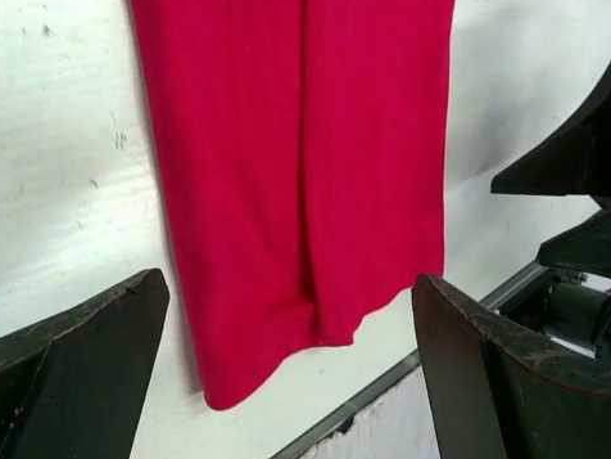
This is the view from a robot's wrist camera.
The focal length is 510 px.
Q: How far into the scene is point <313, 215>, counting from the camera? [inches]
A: 10.4 in
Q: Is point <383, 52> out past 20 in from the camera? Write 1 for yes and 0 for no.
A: 0
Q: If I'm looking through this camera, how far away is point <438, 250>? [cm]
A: 35.7 cm
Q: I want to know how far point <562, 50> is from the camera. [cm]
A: 45.1 cm
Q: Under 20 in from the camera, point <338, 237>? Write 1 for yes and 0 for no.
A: 1
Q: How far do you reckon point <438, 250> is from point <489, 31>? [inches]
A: 6.4 in
